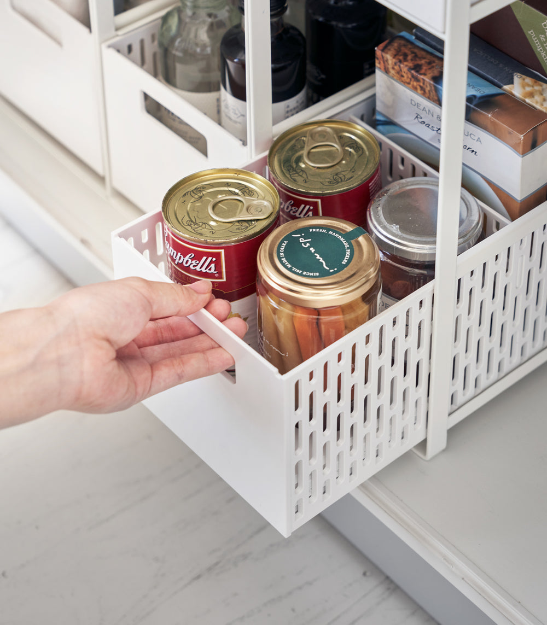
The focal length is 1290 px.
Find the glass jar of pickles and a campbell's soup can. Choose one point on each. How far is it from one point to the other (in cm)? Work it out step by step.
Glass jar of pickles: at (313, 287), depth ≈ 72.9 cm
Campbell's soup can: at (221, 234), depth ≈ 77.1 cm
Offset in the image plane ≈ 6.3 cm
Depth offset = 77.1 − 72.9 = 4.2 cm
Straight-line distance = √(offset in the image plane² + depth offset²) = √(6.3² + 4.2²) = 7.6 cm
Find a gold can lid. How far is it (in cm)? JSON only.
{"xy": [318, 262], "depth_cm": 74.6}
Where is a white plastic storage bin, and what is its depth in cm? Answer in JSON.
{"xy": [147, 134], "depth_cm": 99.3}
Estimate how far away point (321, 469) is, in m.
0.776
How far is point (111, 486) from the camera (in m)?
0.985
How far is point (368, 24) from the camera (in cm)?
93.4
